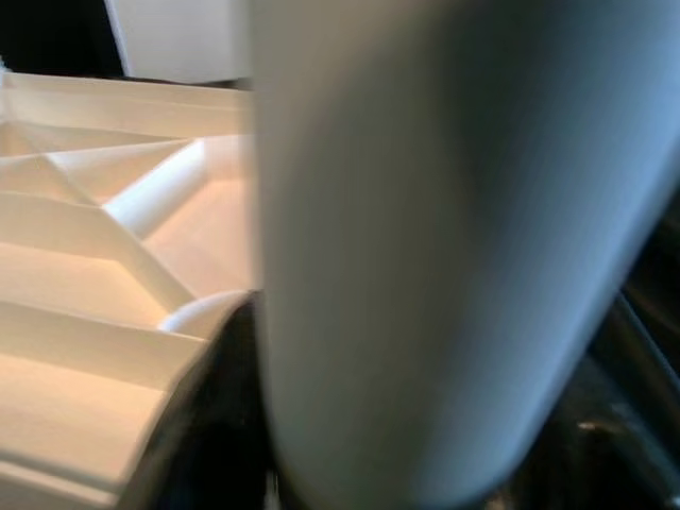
Q: Depth reading at the surface at (372, 307), in millimeters?
A: roughly 55 millimetres
Q: Say the depth of the surface at (572, 215). Answer in millimeters.
A: roughly 50 millimetres
Q: in the picture how much farther away the surface at (258, 388) is than the surface at (459, 62)
Answer in millimeters.
A: roughly 20 millimetres
